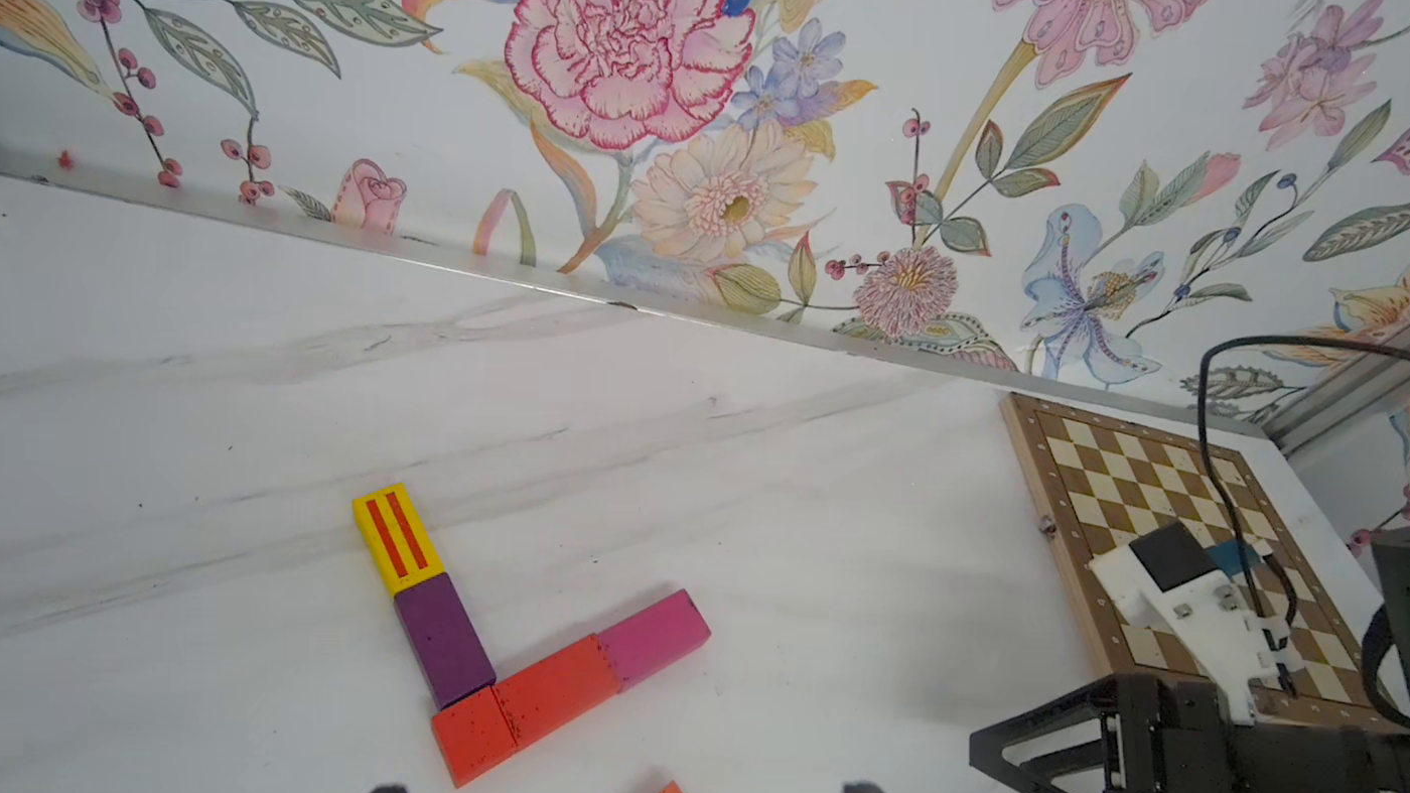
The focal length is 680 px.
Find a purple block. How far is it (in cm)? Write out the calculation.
Location: (437, 624)
Edge pixels: (422, 584), (468, 693)
Apparent size = √((468 − 422)² + (693 − 584)²) = 118 px
Actual size ≈ 5.7 cm
Depth = focal length × actual size ÷ apparent size = 680 × 5.7 ÷ 118 = 32.8 cm
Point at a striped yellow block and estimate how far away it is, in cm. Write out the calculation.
Location: (390, 523)
Edge pixels: (376, 492), (418, 583)
Apparent size = √((418 − 376)² + (583 − 492)²) = 100 px
Actual size ≈ 5.4 cm
Depth = focal length × actual size ÷ apparent size = 680 × 5.4 ÷ 100 = 36.7 cm
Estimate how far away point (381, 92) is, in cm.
46.1
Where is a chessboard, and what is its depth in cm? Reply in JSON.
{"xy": [1115, 477], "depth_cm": 54.4}
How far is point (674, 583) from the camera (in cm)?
40.1
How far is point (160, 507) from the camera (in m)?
0.349
